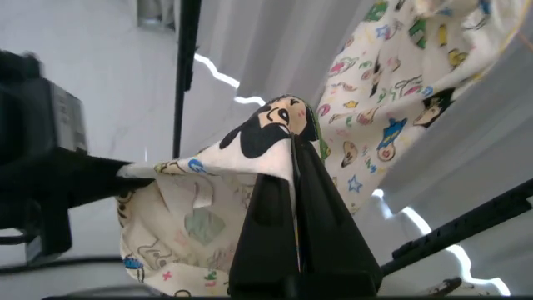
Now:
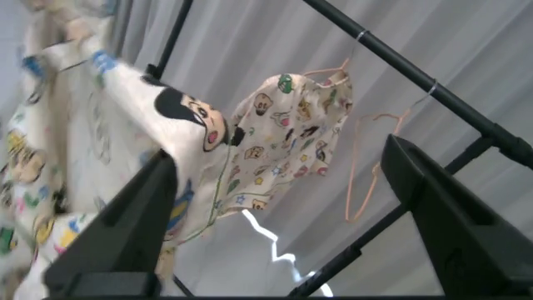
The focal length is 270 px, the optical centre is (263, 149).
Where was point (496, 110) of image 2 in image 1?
out of view
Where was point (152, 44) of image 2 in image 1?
out of view
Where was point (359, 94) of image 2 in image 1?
out of view
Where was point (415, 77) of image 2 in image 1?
out of view
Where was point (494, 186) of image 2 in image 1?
out of view
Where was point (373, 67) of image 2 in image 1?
out of view
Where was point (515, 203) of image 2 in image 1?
out of view
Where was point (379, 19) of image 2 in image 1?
out of view
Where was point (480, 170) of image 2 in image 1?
out of view
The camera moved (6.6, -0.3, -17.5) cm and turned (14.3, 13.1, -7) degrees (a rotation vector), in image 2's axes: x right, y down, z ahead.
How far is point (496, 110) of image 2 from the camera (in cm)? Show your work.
In image 1: out of view, so can't triangulate
Estimated depth ~ 95.1 cm
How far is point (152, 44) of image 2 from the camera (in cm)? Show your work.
In image 1: out of view, so can't triangulate
Estimated depth ~ 153.9 cm
